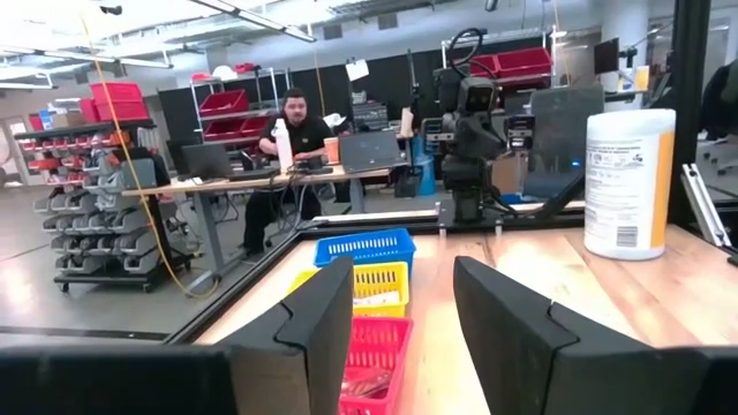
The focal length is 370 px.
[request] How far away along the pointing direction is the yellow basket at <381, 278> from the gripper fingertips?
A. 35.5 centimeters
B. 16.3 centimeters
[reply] A
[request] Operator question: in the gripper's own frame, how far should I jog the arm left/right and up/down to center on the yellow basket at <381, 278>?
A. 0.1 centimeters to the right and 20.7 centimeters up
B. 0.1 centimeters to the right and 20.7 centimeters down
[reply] B
